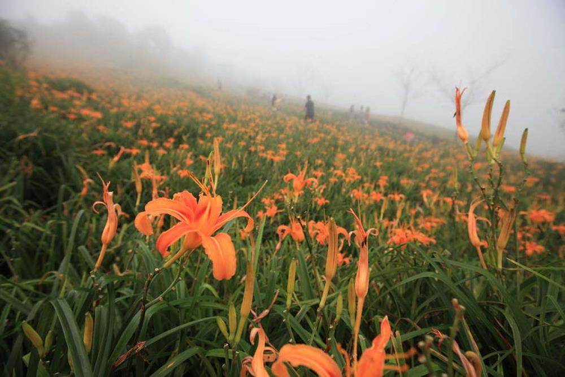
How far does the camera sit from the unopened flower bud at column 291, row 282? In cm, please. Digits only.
35.8
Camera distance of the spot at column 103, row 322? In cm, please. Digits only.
39.9
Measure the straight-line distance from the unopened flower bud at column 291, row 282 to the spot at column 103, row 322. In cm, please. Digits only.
23.4
